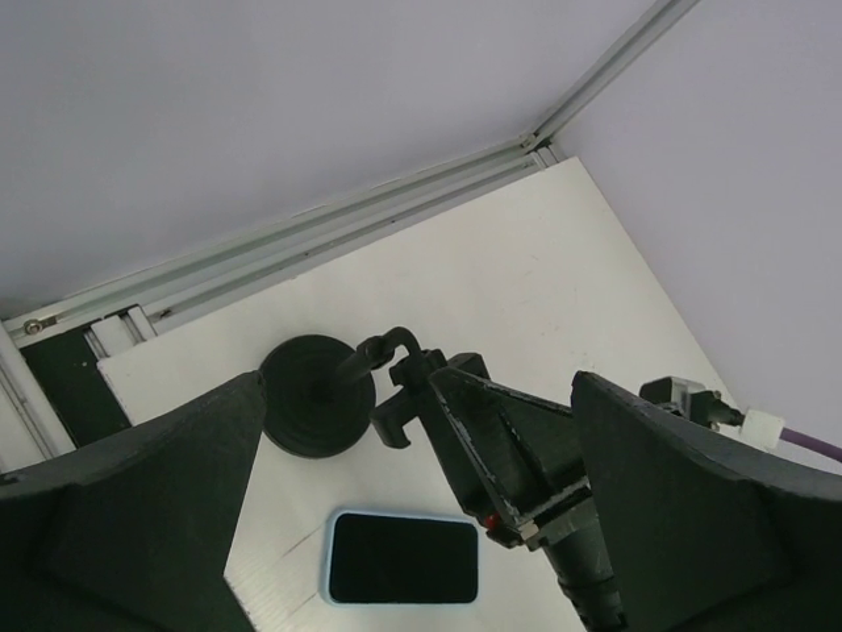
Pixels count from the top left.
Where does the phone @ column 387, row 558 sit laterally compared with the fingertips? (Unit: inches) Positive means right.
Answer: -1.2
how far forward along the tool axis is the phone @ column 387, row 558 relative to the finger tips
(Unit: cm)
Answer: 4.4
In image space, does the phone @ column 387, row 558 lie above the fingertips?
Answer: no
